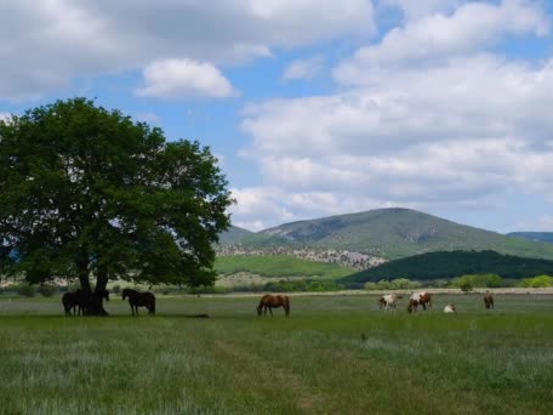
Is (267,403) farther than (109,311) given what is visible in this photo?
No

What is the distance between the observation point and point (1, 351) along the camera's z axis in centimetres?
1982

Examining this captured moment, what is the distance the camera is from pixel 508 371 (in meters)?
16.0

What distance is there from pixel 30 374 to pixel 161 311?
50.1 meters

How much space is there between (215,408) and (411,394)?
411 centimetres

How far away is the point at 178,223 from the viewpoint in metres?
45.4

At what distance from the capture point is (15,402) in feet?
36.5

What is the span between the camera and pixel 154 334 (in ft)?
89.9

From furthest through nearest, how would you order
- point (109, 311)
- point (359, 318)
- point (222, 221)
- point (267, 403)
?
point (109, 311)
point (222, 221)
point (359, 318)
point (267, 403)

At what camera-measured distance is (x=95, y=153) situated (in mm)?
45083

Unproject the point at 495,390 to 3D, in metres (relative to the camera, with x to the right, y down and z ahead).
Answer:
(4.57, 3.81, 13.86)

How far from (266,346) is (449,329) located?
42.6 feet

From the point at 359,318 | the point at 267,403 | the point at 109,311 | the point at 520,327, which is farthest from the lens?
the point at 109,311

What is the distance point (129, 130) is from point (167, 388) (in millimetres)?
35781

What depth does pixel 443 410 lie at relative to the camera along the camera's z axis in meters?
11.4

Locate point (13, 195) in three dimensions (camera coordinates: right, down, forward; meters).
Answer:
(-16.81, -0.74, 41.37)

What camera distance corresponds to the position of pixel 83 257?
43.8m

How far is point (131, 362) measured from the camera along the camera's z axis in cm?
1689

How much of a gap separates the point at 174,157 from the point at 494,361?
34.0m

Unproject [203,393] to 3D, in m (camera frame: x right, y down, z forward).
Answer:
(-1.38, 3.50, 12.26)

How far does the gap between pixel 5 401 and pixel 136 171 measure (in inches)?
1472

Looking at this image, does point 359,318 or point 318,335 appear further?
point 359,318

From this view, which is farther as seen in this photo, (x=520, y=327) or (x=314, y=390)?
(x=520, y=327)
